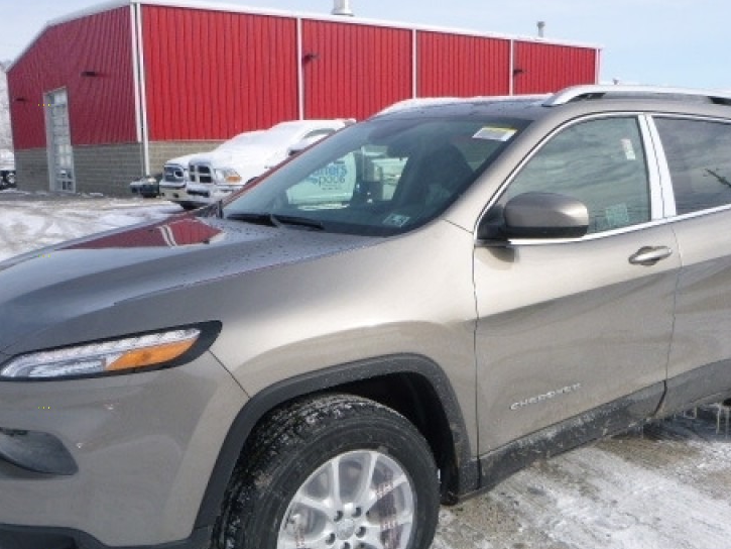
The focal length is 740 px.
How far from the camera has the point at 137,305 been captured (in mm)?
1990

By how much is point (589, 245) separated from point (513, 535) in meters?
1.15

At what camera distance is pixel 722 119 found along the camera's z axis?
143 inches

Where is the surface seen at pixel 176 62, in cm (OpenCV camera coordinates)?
(-531, -597, 2090)

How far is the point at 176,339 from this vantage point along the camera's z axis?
1938 millimetres

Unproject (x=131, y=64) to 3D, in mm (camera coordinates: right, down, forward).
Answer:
(-6434, -5774, 20375)

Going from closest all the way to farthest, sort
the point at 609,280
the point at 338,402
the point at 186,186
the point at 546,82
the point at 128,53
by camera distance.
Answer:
1. the point at 338,402
2. the point at 609,280
3. the point at 186,186
4. the point at 128,53
5. the point at 546,82

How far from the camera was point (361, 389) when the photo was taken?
7.94ft

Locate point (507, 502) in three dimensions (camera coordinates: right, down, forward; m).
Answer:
(0.60, 0.97, 3.14)

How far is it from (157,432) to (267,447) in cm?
32

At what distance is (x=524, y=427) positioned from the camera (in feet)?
8.66

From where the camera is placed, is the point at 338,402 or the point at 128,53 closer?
the point at 338,402

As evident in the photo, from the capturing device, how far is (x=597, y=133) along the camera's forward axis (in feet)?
10.0

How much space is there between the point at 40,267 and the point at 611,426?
2.23 m

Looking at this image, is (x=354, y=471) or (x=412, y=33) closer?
(x=354, y=471)

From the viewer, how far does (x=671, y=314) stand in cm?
307

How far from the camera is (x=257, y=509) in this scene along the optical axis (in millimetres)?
2006

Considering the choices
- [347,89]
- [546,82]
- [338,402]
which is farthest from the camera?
[546,82]

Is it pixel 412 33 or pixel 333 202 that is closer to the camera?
pixel 333 202

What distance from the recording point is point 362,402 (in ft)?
7.30

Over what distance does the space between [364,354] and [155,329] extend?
61cm

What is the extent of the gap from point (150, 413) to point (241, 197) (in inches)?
67.8

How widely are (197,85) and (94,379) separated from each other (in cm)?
2076
